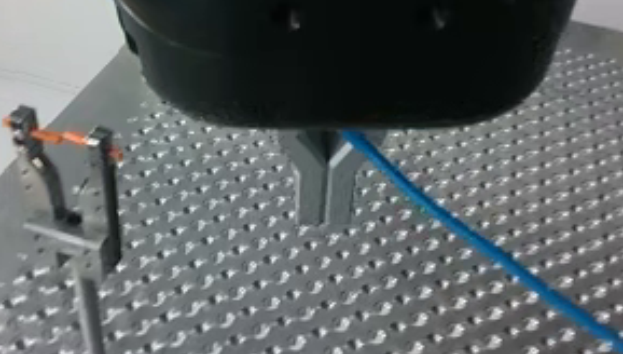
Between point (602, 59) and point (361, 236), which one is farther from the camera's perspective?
point (602, 59)

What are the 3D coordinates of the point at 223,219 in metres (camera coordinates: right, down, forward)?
(-0.056, 0.027, 0.409)

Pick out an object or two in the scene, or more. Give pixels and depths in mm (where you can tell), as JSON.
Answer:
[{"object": "forked clip", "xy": [67, 195]}, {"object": "post", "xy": [91, 324], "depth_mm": 269}]

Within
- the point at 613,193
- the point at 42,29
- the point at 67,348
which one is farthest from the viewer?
the point at 42,29

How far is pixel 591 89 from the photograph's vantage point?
573mm

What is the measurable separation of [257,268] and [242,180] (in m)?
0.077

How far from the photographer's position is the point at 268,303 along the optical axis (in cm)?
36.6

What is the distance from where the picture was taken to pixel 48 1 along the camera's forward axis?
1366 mm

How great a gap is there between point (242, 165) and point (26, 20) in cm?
117.7

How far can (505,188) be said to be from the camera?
0.461 meters

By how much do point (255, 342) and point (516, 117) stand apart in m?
0.296

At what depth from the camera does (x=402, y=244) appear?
1.345 ft

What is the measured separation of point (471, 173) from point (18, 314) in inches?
12.10

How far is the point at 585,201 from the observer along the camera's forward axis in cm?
46.4

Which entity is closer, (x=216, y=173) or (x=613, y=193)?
(x=216, y=173)

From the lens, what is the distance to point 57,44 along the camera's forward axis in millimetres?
1433

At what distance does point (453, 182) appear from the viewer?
1.509 ft

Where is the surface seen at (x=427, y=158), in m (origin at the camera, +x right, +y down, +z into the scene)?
(0.084, -0.013, 0.477)
